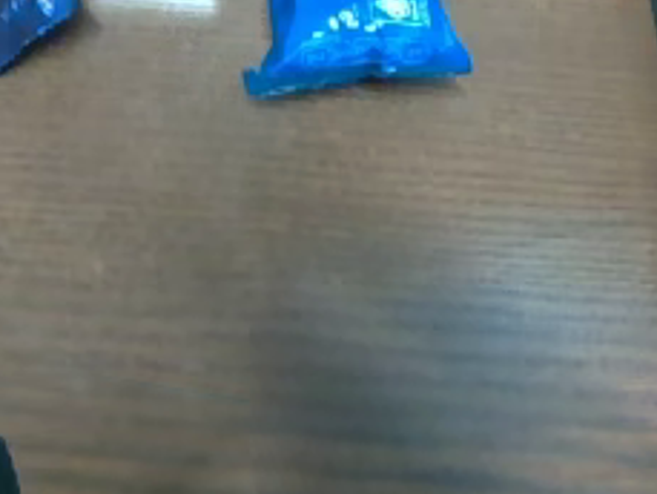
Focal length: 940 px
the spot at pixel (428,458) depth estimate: 0.213 metres
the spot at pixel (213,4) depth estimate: 0.284 metres
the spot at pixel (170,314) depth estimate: 0.230 metres
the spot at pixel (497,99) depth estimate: 0.270 metres
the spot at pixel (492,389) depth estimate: 0.222 metres
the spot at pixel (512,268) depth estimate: 0.240 metres
